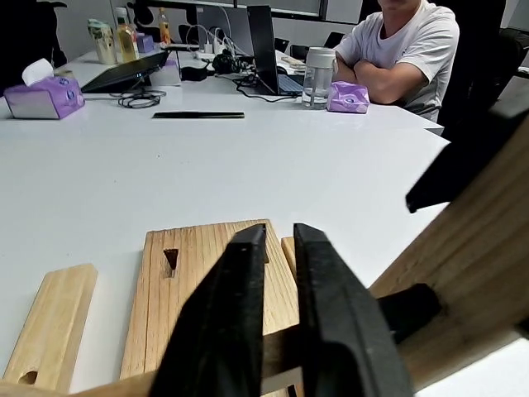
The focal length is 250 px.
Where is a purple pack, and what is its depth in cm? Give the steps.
Pixel: (348, 98)
Edges: (329, 95), (369, 99)
Span in the image = sqrt((369 - 329)^2 + (99 - 95)^2) = 40 px
Physical span: about 12.3 cm
Depth = focal length * physical span / span in the image = 250 * 12.3 / 40 = 76.9 cm
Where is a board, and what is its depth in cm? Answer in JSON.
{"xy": [45, 353], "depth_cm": 16.7}
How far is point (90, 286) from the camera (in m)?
0.220
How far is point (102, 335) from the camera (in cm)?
19.5
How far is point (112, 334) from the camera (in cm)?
19.6
